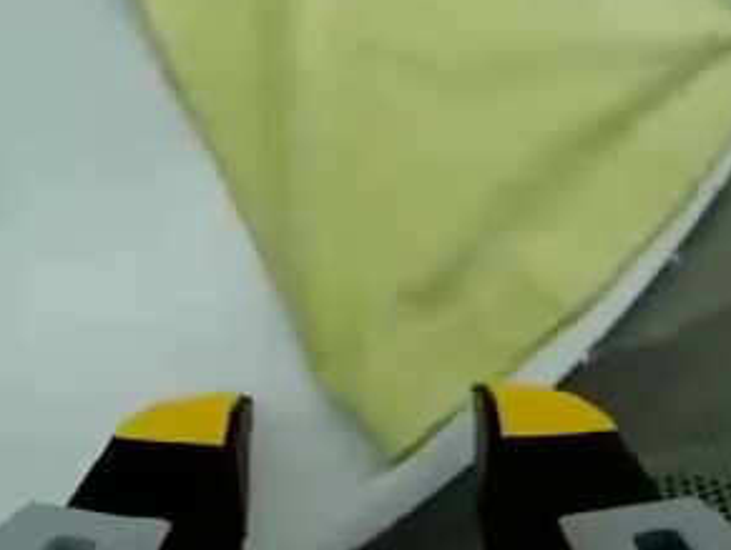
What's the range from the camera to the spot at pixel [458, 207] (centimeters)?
16.5 cm.

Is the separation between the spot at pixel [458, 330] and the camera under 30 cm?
Yes.

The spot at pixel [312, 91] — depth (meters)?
0.166 m.

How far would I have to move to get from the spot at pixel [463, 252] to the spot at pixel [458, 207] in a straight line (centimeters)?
1.5 cm.

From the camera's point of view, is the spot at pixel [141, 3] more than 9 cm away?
Yes.

